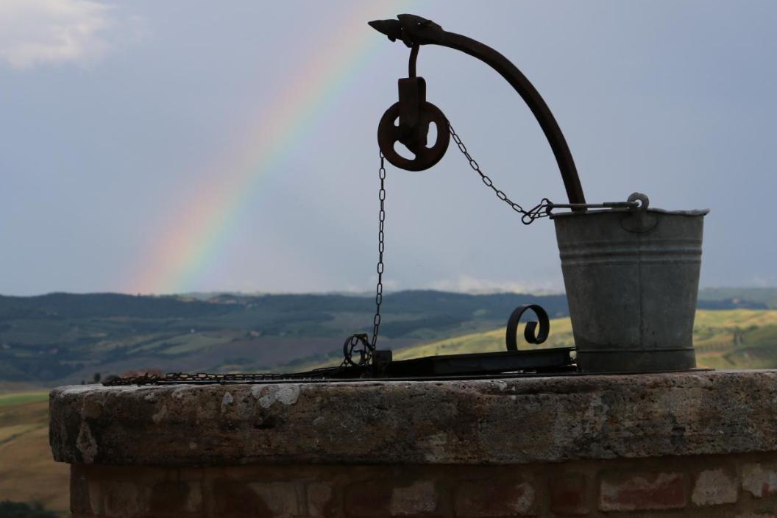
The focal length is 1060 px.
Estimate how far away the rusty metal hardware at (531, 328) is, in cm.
516.4
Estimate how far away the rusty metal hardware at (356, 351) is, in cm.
509.4
